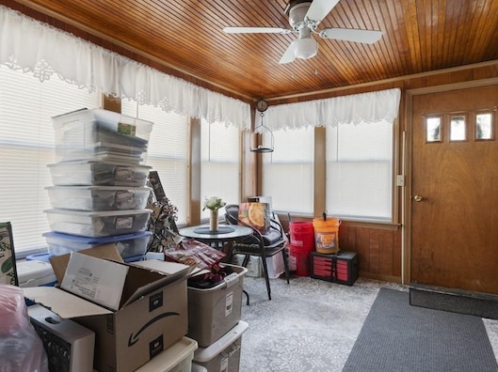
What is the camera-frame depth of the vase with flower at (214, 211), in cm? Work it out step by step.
Opposite edges: (220, 197), (210, 230)
Physical size across the view: about 34.3 cm
Size in pixels = sqrt((220 - 210)^2 + (230 - 197)^2) = 34 px
Focal length: about 300 px
Depth = focal length * physical size / size in pixels = 300 * 34.3 / 34 = 302.6 cm
